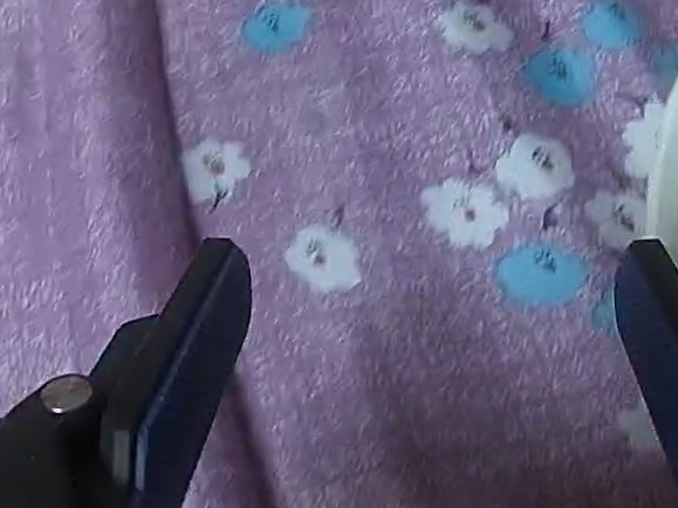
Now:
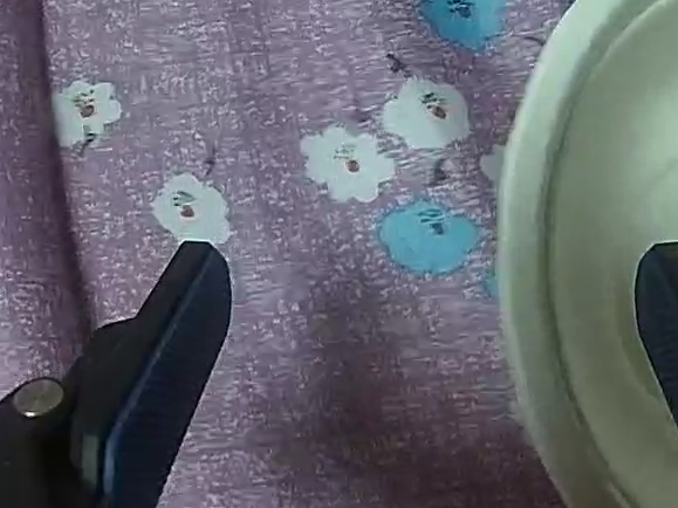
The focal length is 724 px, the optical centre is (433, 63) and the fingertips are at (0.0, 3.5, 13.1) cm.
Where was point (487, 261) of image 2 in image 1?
[594, 294]
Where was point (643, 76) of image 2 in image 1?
out of view
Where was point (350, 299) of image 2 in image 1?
[473, 332]
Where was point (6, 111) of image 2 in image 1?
[145, 170]
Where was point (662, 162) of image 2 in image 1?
out of view
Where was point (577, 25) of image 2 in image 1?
out of view
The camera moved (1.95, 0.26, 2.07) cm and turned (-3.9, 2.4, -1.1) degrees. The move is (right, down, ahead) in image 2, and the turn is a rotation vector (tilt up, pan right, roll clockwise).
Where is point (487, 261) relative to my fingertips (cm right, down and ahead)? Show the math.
In image 1: (594, 294)
Lens distortion: too large to triangulate
Estimated depth ~ 15.7 cm
Right of the camera = (x - centre x) * depth / focal length = (487 - 433) * 15.7 / 724 = 1.2 cm
Down from the camera = (y - centre y) * depth / focal length = (261 - 63) * 15.7 / 724 = 4.3 cm
Offset = (right, down, depth) - fingertips = (1.2, 4.3, 15.7) - (0.0, 3.5, 13.1) = (1.2, 0.8, 2.6) cm
Between the fingers? no
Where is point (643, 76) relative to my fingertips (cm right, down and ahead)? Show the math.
In image 1: out of view, so can't triangulate
Estimated depth ~ 14.4 cm
Right of the camera = (x - centre x) * depth / focal length = (643 - 433) * 14.4 / 724 = 4.2 cm
Down from the camera = (y - centre y) * depth / focal length = (76 - 63) * 14.4 / 724 = 0.3 cm
Offset = (right, down, depth) - fingertips = (4.2, 0.3, 14.4) - (0.0, 3.5, 13.1) = (4.2, -3.2, 1.3) cm
Between the fingers? no
